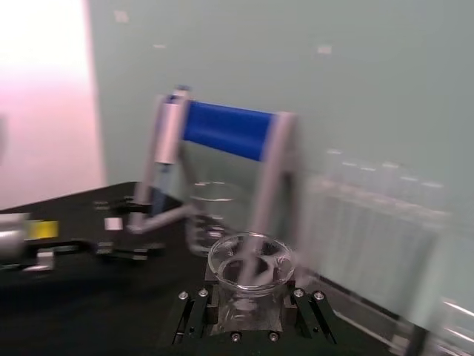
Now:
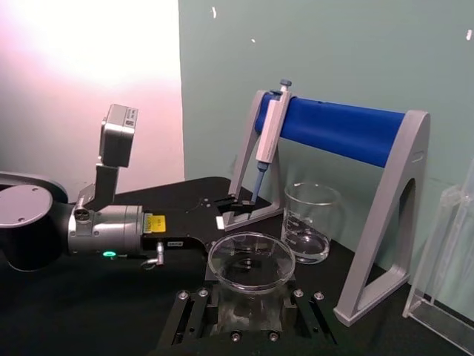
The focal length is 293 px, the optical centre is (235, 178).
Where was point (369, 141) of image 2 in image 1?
[251, 139]
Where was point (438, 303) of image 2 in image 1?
[323, 278]
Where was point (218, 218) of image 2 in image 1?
[110, 219]
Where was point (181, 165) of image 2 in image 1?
[97, 172]
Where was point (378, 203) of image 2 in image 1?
[260, 194]
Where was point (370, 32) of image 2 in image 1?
[254, 42]
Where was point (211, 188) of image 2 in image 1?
[126, 193]
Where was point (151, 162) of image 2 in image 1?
[64, 170]
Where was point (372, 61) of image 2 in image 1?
[258, 68]
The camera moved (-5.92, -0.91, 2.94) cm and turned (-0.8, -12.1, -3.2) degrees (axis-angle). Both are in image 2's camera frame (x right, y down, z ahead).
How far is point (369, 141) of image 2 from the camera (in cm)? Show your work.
Same point in image 1: (251, 139)
Lens distortion: small
Without the rotation = (251, 139) rotated by (0.8, 12.1, 3.2) degrees = (317, 136)
Shift in x = 317 - 369 = -52 px
Pixels from centre = 317 - 235 = 82 px
Depth = (focal length × move right - pixels from centre × move ahead) / shift = (293 × (-5.92) - 82 × 2.94) / (-52) = (-1734.56 - 241.08) / (-52) = -1975.64 / (-52) = 38.0 cm
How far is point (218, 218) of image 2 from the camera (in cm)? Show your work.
Same point in image 1: (110, 219)
Lens distortion: small
Without the rotation = (110, 219) rotated by (0.8, 12.1, 3.2) degrees = (176, 207)
Shift in x = 176 - 218 = -42 px
Pixels from centre = 176 - 235 = -59 px
Depth = (focal length × move right - pixels from centre × move ahead) / shift = (293 × (-5.92) - (-59) × 2.94) / (-42) = (-1734.56 - (-173.46)) / (-42) = -1561.1 / (-42) = 37.2 cm
